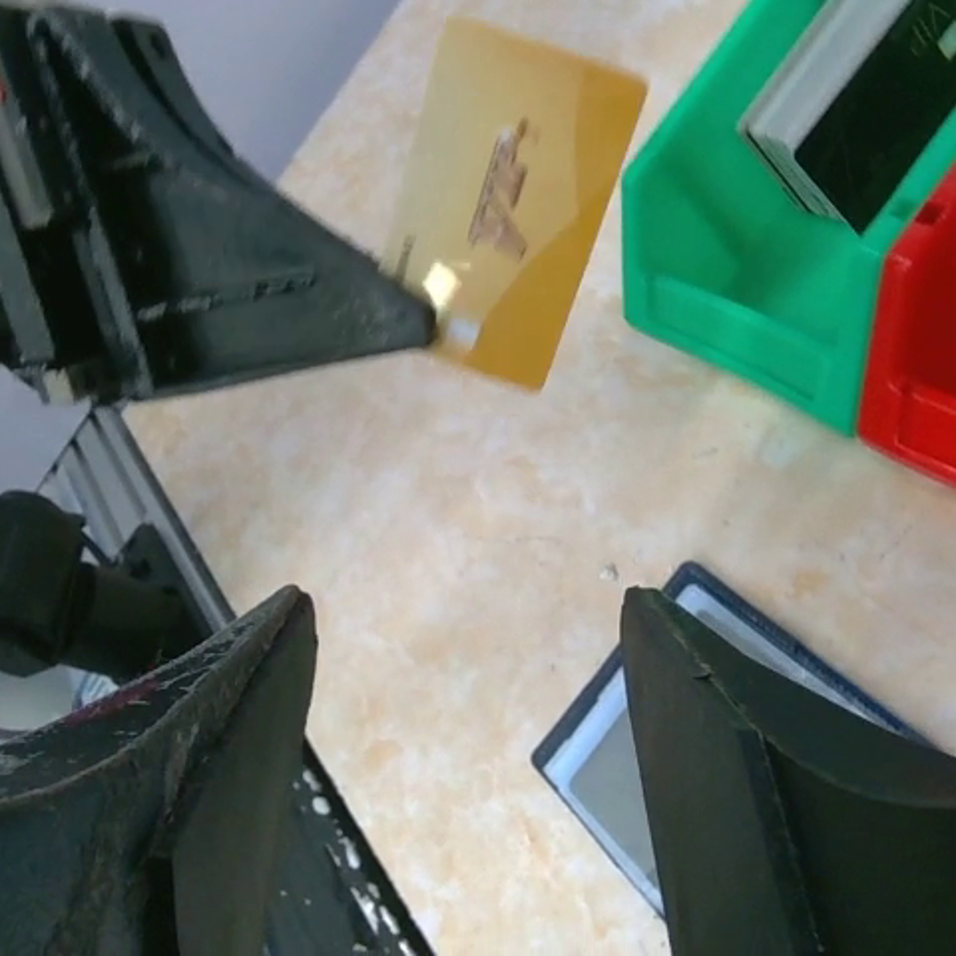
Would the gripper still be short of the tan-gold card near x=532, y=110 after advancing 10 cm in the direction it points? Yes
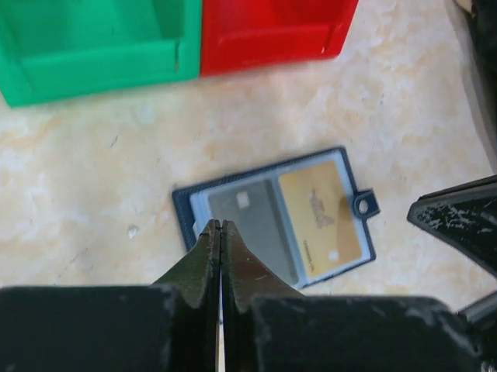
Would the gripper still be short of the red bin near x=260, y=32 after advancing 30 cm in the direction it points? No
